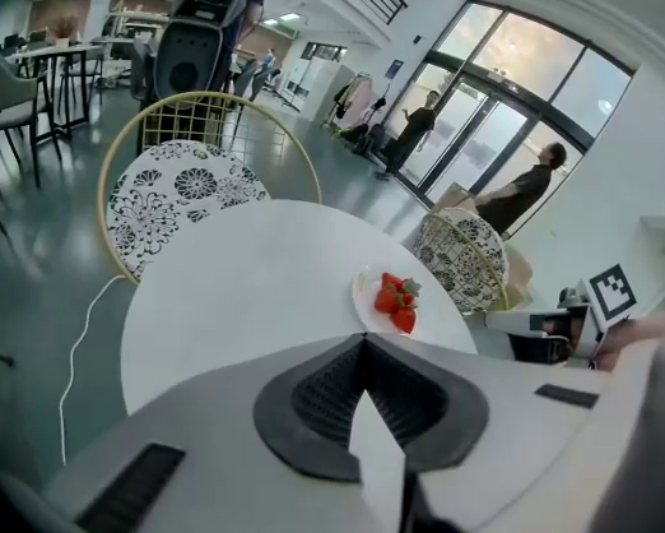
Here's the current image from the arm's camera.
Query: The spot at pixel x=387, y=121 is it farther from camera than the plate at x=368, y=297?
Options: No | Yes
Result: Yes
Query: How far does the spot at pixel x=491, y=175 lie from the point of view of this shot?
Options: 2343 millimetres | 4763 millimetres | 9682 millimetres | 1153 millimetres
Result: 2343 millimetres
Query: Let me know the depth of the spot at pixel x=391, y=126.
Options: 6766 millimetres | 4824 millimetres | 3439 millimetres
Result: 3439 millimetres
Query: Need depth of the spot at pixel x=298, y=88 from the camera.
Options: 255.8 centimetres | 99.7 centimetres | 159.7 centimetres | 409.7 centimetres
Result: 409.7 centimetres
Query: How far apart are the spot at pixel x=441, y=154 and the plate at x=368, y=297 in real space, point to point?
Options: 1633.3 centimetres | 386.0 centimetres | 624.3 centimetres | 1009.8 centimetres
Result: 386.0 centimetres
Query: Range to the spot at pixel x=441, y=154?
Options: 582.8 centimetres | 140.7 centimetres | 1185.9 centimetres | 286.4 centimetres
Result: 286.4 centimetres
